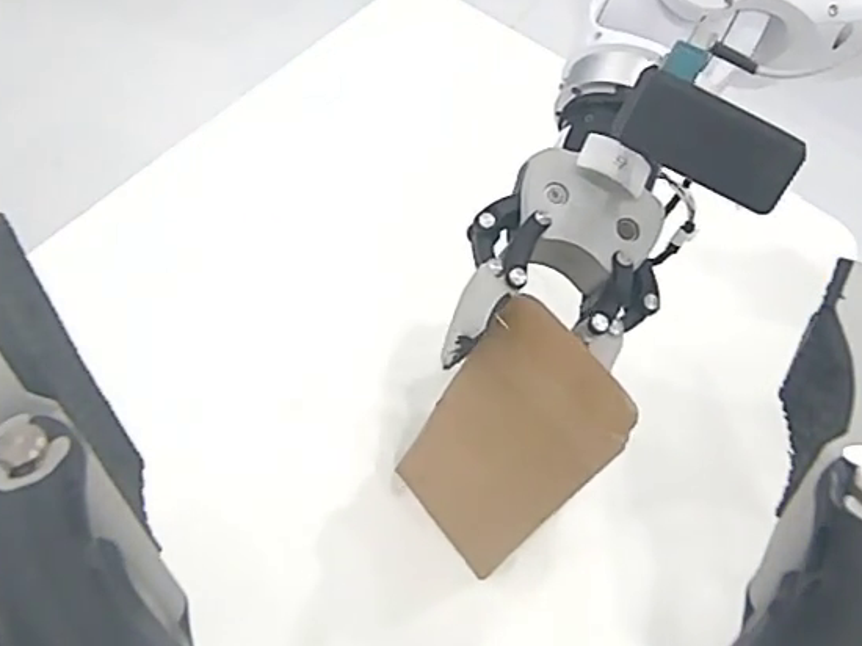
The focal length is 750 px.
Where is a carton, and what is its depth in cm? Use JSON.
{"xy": [522, 449], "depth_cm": 36.6}
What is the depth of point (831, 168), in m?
2.224
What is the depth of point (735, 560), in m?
0.495
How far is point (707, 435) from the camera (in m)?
0.562
